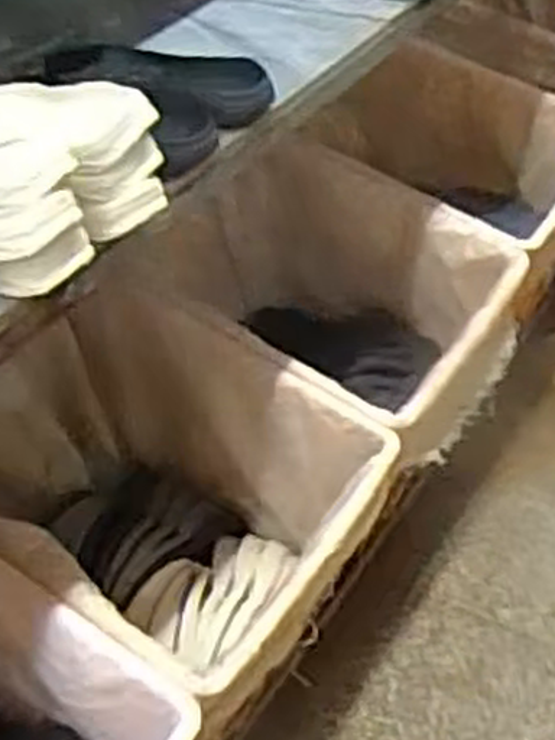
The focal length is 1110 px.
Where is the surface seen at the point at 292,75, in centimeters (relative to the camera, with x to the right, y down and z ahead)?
(1.7, -33.8, 129.1)

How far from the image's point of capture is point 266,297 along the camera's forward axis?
219.1 cm

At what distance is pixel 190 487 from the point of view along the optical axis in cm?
169.3

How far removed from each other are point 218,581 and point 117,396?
31.6 centimetres

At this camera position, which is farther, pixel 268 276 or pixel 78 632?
pixel 268 276

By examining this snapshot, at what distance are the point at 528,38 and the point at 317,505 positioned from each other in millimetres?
1196

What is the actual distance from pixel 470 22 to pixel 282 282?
0.71m

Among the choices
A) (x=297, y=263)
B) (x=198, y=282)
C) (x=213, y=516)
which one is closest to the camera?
(x=213, y=516)

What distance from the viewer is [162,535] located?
1.66 meters

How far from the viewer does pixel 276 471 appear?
5.303 feet

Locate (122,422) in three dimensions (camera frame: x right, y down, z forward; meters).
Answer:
(-0.236, 0.080, 1.680)

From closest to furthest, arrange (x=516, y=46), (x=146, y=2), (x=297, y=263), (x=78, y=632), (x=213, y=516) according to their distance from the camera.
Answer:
1. (x=78, y=632)
2. (x=146, y=2)
3. (x=213, y=516)
4. (x=297, y=263)
5. (x=516, y=46)

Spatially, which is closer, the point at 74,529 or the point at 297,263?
the point at 74,529

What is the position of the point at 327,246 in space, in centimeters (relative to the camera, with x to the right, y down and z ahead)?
(8.9, -22.2, 201.6)

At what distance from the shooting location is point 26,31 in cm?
151.4

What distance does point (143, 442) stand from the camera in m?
1.68

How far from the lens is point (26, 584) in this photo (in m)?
1.24

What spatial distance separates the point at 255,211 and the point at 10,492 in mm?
759

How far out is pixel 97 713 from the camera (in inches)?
48.10

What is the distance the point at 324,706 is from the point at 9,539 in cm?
69.1

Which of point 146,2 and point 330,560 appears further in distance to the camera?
point 146,2

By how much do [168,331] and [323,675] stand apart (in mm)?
616

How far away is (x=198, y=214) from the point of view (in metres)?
1.80
